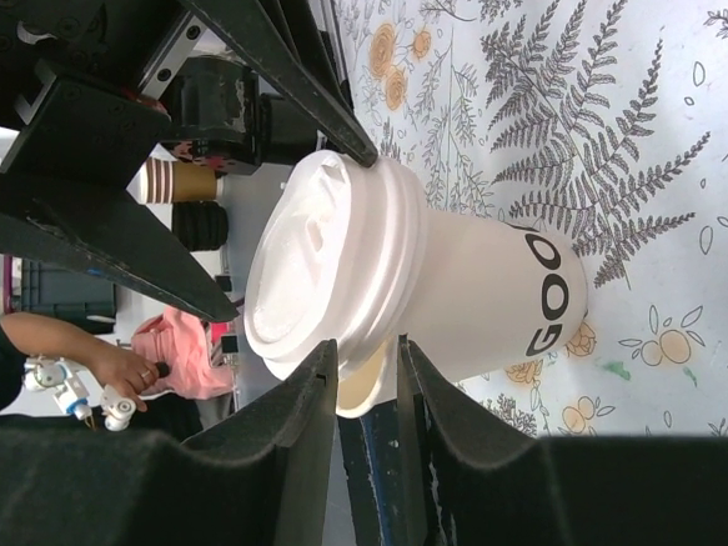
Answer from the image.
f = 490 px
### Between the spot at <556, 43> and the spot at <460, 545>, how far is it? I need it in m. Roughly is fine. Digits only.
0.24

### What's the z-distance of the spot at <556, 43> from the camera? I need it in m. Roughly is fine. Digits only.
0.23

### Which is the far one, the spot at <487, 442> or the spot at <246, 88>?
spot at <246, 88>

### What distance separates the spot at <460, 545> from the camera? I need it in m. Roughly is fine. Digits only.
0.06

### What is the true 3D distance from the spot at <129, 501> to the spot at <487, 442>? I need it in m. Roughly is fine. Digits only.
0.05

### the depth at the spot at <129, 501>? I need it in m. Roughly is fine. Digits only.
0.03

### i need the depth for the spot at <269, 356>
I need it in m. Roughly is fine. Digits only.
0.18

